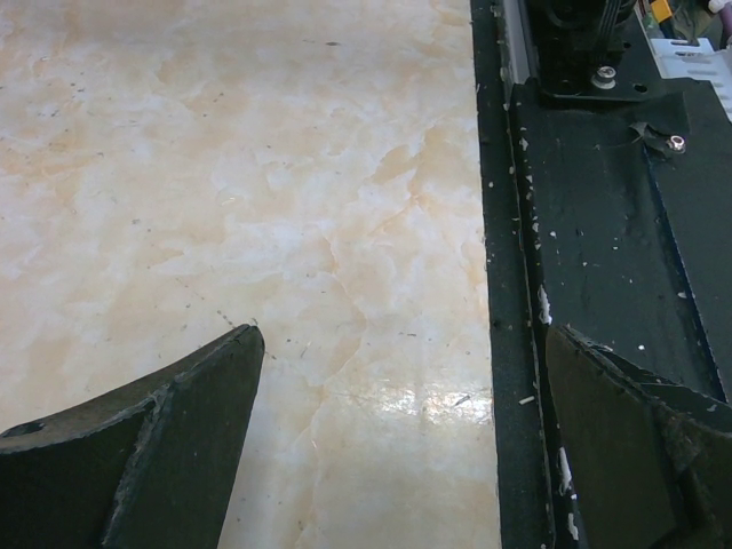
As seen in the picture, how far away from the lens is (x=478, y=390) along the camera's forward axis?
0.181m

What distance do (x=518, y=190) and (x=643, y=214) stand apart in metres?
0.060

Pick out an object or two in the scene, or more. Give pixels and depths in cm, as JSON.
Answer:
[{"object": "black base rail", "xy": [618, 286], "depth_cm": 20.0}]

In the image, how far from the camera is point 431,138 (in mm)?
254

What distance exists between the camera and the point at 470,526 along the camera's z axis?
0.514ft

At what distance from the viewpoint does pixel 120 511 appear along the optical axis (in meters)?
0.080

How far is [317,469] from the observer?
0.168m

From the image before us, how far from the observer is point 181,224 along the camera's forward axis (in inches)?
8.92

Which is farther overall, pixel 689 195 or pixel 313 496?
pixel 689 195

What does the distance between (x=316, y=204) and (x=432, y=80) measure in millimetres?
110

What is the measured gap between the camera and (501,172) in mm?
256

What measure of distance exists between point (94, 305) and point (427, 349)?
5.28 inches

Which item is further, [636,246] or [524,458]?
[636,246]

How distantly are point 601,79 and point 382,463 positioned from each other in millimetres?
226

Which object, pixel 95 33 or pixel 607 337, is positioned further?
pixel 95 33

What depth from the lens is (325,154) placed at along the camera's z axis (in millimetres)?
249

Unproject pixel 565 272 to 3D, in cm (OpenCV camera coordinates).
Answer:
(8.5, -0.1, 20.4)

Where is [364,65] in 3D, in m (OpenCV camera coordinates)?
(-0.001, -0.121, 0.287)
